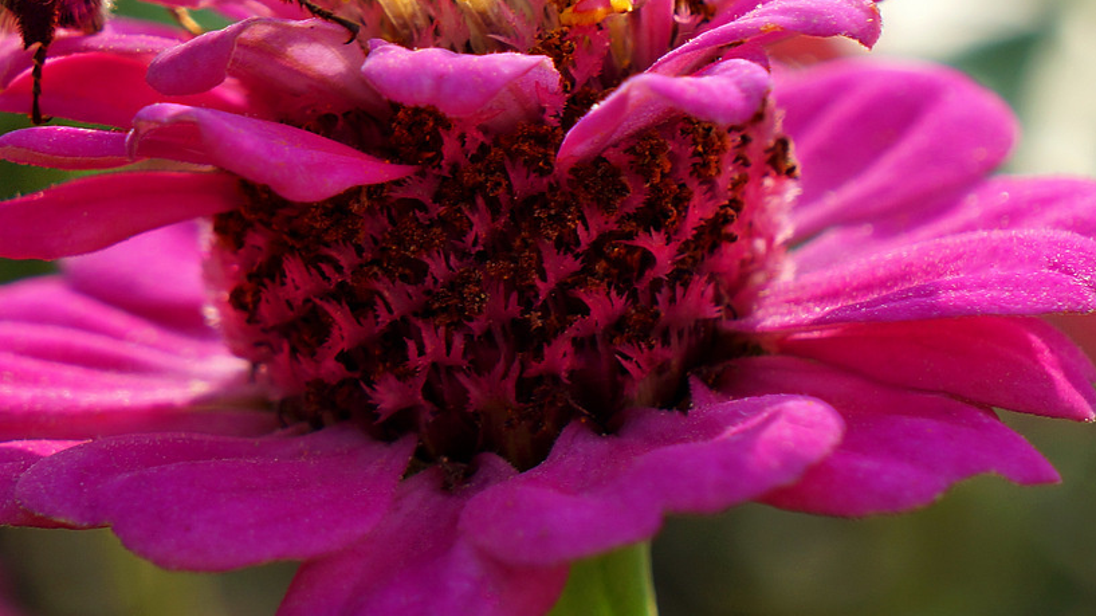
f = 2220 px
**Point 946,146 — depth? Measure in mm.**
84

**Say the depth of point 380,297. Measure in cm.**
7.2

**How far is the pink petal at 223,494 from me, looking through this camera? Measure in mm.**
67

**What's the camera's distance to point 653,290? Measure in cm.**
7.3

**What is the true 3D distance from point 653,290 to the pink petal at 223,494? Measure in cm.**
1.6

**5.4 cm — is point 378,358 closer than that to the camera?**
no

